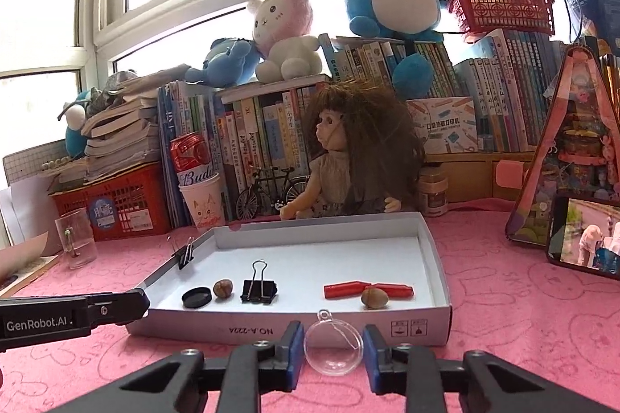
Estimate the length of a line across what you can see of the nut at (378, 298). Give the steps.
True size: about 2.4 cm
Endpoints: (361, 298), (388, 298)
Apparent size = 388 - 361 = 27 px
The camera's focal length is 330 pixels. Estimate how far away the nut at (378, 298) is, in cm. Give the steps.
Distance from the camera = focal length * true size / apparent size = 330 * 2.4 / 27 = 29.3 cm
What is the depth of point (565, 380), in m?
0.172
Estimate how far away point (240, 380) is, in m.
0.075
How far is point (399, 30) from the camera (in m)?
0.521
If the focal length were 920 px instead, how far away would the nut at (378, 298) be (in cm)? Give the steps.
Distance from the camera = focal length * true size / apparent size = 920 * 2.4 / 27 = 81.8 cm
